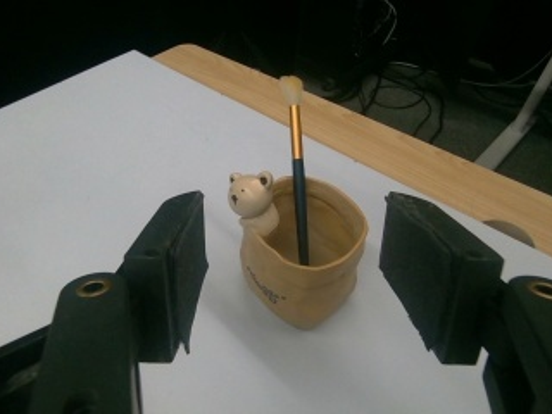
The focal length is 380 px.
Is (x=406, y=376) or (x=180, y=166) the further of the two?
(x=180, y=166)

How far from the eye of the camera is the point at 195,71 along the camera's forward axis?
1.837ft

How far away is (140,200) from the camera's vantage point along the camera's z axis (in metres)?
0.35

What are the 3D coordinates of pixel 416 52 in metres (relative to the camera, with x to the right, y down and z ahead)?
(0.675, -0.743, 1.825)

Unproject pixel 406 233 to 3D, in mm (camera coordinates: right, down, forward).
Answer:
(32, 7, 94)

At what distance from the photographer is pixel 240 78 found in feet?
1.78

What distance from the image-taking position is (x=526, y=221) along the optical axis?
1.160 ft

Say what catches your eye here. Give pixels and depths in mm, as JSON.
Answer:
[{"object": "cup", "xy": [306, 295], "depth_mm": 225}]

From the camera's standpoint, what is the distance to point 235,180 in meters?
0.23

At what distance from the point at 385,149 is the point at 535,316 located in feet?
1.26

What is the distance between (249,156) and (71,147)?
0.20 metres

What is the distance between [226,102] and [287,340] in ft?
1.02

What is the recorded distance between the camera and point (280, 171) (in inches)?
14.83

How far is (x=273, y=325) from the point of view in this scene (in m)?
0.27

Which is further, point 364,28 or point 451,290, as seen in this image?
point 364,28

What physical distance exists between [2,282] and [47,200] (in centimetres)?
9.1

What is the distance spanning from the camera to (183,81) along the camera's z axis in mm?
501

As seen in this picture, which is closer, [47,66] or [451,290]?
[451,290]
